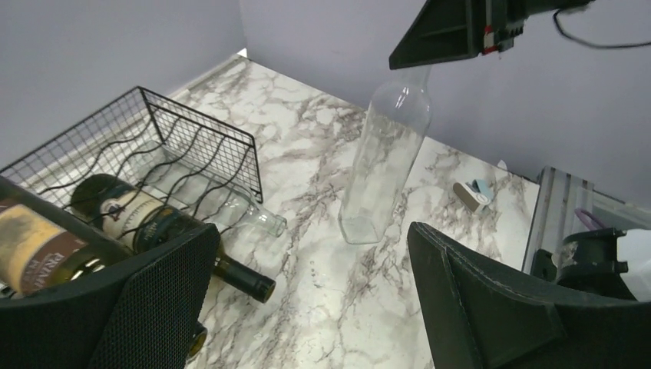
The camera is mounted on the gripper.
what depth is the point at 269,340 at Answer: 16.1 in.
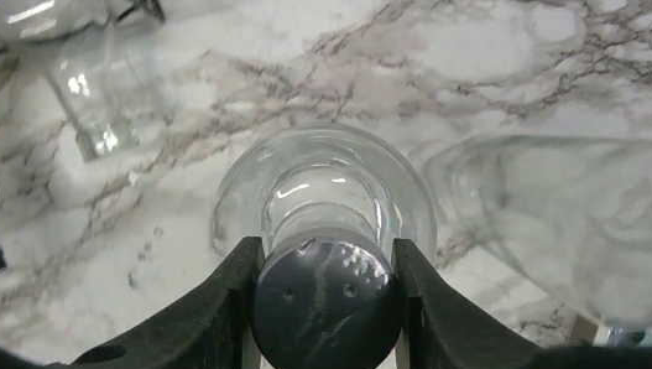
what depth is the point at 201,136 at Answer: 13.4 in.
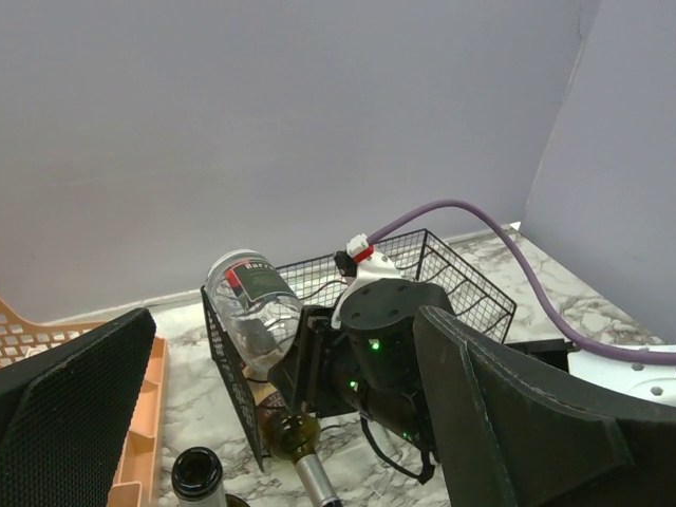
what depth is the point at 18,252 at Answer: 25.1 in.
